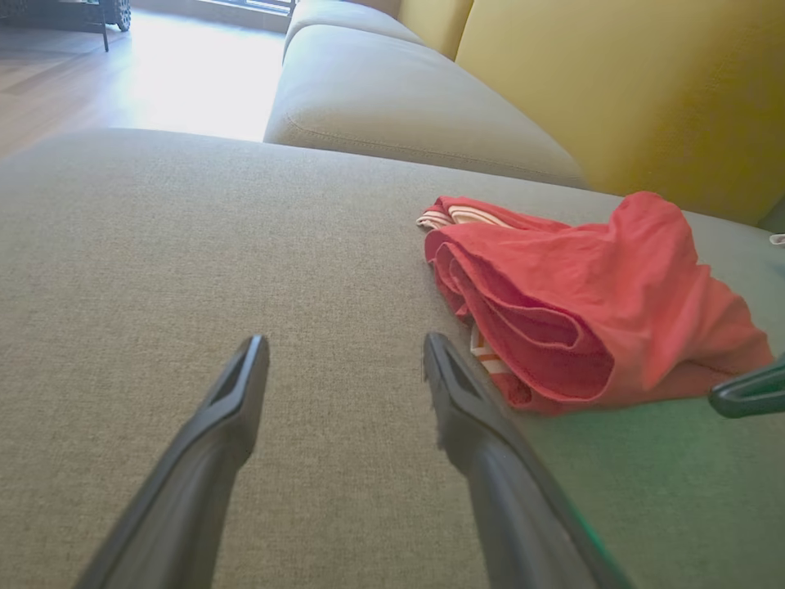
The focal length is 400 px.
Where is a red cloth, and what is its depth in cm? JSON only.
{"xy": [603, 336], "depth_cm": 17.5}
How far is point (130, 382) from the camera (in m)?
0.18
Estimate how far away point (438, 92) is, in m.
0.84
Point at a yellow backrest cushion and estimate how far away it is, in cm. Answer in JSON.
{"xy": [693, 95], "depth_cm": 57.9}
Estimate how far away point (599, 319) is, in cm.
19.8
